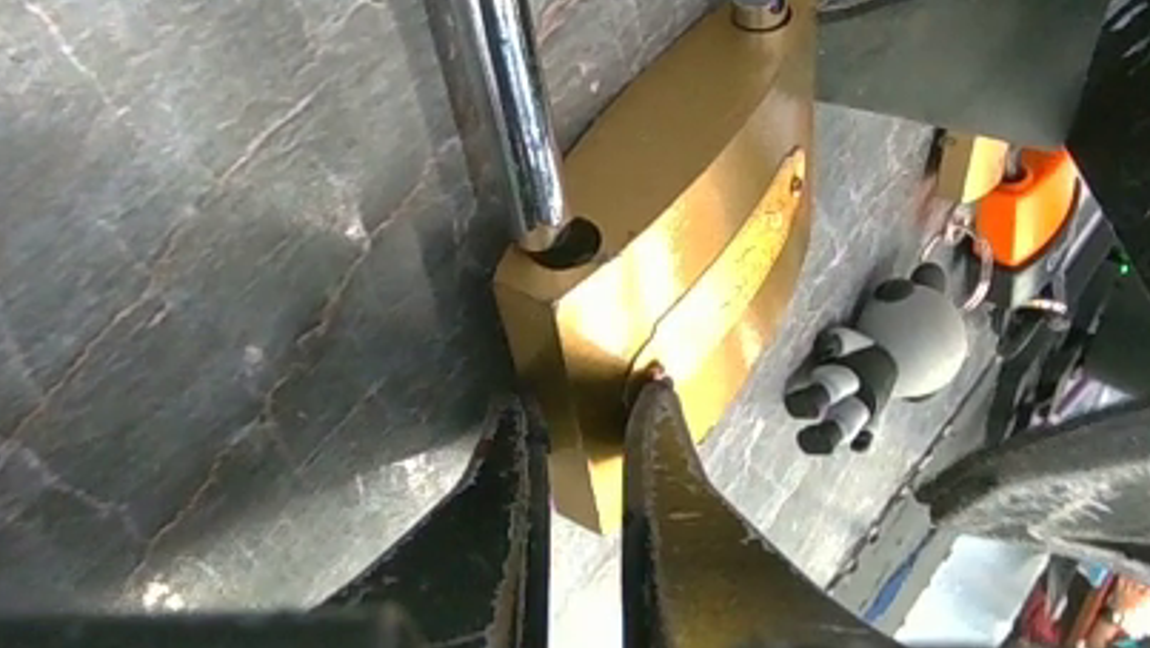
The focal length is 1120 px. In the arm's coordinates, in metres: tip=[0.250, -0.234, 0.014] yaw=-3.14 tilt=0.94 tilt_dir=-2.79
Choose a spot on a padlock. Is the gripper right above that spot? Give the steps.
Padlock: pixel (660, 238)
Where the gripper would land: (527, 375)
Gap right in the picture ≈ 0.005 m
Gap up in the picture ≈ 0.027 m
Picture right, in the arm's axes = (cos(yaw), sin(yaw)) = (cos(-3.14), sin(-3.14)) = (-1.000, -0.002)
Picture up, in the arm's axes = (-sin(yaw), cos(yaw)) = (0.002, -1.000)
Move = gap right × picture right + gap up × picture up = 0.005 × (-1.000, -0.002) + 0.027 × (0.002, -1.000) = (-0.005, -0.027) m
New position = tip + move = (0.250, -0.234) + (-0.005, -0.027) = (0.245, -0.261) m
Length of the move = √((-0.005)² + (-0.027)²) = 0.027 m
Lined up (within 0.02 m)? 0.027 ≥ 0.02, so no
